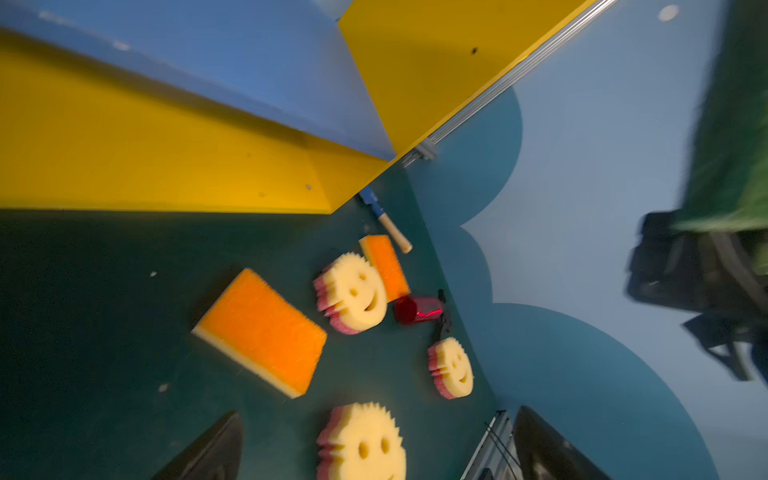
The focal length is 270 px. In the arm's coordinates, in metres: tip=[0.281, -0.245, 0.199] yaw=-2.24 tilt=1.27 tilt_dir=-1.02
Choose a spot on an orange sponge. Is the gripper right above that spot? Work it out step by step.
Orange sponge: pixel (252, 324)
Going straight down, the gripper lands at: (179, 459)
Error right in the picture ≈ 0.016 m
Error up in the picture ≈ 0.097 m
Picture right, in the arm's axes = (cos(yaw), sin(yaw)) = (cos(-2.24), sin(-2.24)) = (-0.620, -0.784)
Picture up, in the arm's axes = (-sin(yaw), cos(yaw)) = (0.784, -0.620)
Move = error right × picture right + error up × picture up = 0.016 × (-0.620, -0.784) + 0.097 × (0.784, -0.620) = (0.066, -0.073) m
Goal = tip + move = (0.281, -0.245) + (0.066, -0.073) = (0.347, -0.318) m
Length of the move = √(0.066² + (-0.073)²) = 0.098 m
Lined up (within 0.02 m)? 0.098 ≥ 0.02, so no
